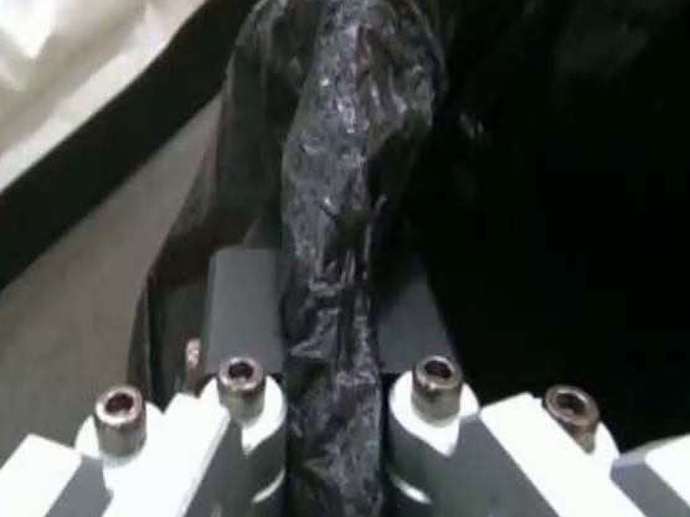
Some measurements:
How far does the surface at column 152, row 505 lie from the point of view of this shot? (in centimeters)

around 7.1 centimeters

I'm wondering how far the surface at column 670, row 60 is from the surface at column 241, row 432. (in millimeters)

around 144 millimeters

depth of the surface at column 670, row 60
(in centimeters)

around 17.4 centimeters

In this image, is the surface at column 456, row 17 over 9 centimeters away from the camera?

yes

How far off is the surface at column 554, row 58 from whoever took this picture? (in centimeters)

around 17.1 centimeters

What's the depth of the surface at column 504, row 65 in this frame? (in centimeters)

around 16.6 centimeters

